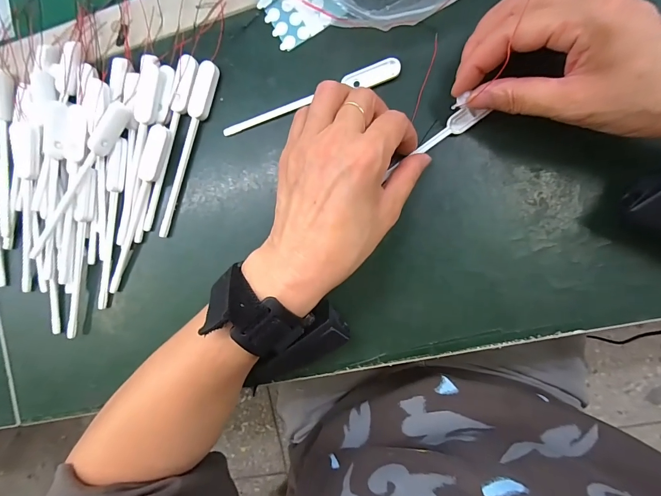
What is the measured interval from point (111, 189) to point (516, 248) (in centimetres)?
32.5

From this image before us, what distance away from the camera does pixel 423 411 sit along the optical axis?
343 mm

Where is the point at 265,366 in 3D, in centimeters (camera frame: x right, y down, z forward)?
(-4.7, 8.6, 25.2)

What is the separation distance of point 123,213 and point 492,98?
11.56 inches

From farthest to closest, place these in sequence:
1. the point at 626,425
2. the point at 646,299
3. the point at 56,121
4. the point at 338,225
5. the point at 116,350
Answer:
the point at 626,425 → the point at 116,350 → the point at 56,121 → the point at 646,299 → the point at 338,225

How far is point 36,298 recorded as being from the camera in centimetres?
30.8

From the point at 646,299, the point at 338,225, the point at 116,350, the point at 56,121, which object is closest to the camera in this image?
the point at 338,225

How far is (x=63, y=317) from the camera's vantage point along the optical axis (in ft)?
0.99

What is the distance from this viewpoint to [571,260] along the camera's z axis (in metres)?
0.25

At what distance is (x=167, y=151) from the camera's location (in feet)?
0.93

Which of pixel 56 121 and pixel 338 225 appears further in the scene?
pixel 56 121

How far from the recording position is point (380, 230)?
0.22 m

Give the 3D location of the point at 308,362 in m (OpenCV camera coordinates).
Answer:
(-0.018, 0.089, 0.269)

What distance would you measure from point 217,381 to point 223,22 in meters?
0.28

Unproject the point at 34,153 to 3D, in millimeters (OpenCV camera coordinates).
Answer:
(-242, -77, 282)

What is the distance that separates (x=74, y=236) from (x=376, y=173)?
26.0 cm

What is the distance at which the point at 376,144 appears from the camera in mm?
195

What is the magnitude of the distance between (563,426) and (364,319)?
0.18m

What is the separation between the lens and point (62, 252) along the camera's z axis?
292 mm

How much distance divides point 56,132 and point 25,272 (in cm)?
12.8

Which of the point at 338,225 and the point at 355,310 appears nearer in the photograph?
the point at 338,225

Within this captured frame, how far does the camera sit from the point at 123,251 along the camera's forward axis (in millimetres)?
293

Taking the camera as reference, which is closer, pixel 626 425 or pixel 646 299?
pixel 646 299
